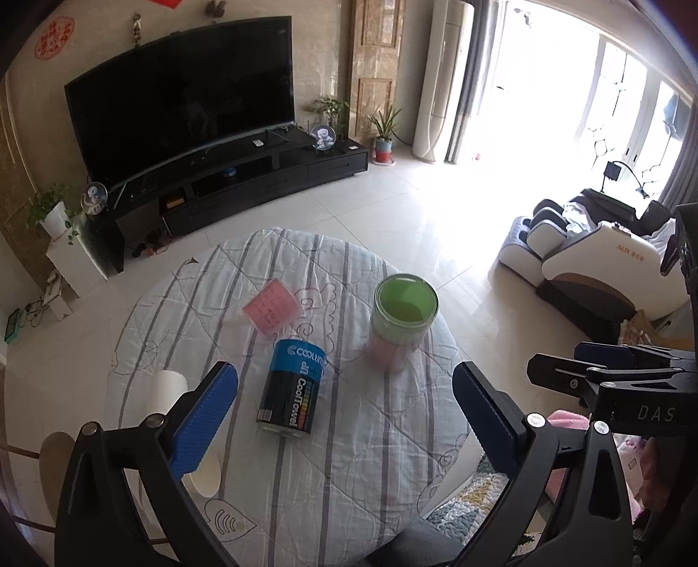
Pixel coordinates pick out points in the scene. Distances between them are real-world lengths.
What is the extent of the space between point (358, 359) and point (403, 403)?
8.8cm

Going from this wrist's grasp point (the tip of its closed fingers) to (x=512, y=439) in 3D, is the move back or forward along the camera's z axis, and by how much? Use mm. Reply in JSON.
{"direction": "back", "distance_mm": 70}

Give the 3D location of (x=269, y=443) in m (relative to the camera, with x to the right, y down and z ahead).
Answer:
(-0.091, 0.195, 0.285)

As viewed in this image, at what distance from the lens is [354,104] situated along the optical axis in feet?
6.067

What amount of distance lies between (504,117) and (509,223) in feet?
5.438

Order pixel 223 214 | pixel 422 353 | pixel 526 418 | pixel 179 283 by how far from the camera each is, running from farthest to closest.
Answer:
pixel 223 214 → pixel 179 283 → pixel 422 353 → pixel 526 418

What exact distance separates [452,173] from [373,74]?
3.916 ft

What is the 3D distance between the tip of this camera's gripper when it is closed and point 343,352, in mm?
247

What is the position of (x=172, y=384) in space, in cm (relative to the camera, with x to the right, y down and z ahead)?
(-21.6, 12.3, 27.4)

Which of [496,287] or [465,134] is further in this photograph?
[465,134]

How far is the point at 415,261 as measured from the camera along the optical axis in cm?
150.0

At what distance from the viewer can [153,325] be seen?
1.217 ft

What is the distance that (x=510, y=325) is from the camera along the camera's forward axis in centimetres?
125.4

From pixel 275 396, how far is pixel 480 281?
4.818 feet

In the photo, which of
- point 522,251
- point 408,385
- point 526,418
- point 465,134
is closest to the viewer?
point 526,418

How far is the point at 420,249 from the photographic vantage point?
61.62 inches

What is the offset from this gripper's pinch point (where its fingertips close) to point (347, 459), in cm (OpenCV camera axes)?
(0.7, 17.4, 14.7)

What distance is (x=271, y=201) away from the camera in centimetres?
180.2

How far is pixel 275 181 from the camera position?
5.555 ft

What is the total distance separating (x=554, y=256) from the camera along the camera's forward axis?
1.134 metres

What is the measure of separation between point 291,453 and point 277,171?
171.4cm

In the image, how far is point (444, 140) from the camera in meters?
2.223

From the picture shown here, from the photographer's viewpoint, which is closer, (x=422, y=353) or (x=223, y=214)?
(x=422, y=353)

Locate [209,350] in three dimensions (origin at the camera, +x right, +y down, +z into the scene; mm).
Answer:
(-199, 95, 358)

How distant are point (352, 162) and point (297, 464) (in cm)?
203.9

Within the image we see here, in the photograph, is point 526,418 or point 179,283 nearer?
point 526,418

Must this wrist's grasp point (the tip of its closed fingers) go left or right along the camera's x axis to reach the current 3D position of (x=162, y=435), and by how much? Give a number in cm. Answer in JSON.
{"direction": "left", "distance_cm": 5.5}
